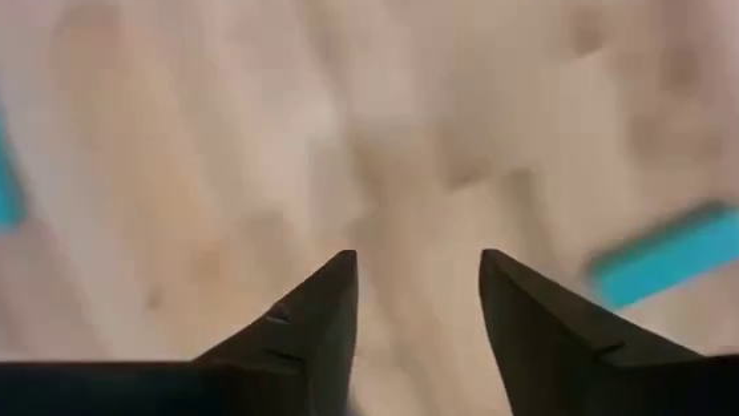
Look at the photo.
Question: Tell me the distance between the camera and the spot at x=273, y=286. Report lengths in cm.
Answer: 24.6 centimeters

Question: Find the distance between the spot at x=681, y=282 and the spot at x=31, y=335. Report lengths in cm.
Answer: 36.5 centimeters

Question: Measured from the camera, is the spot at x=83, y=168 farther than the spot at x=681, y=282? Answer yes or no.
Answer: yes

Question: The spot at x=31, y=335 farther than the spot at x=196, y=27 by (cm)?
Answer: 5.1 centimeters

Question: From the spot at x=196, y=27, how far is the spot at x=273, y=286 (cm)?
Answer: 14.2 centimeters

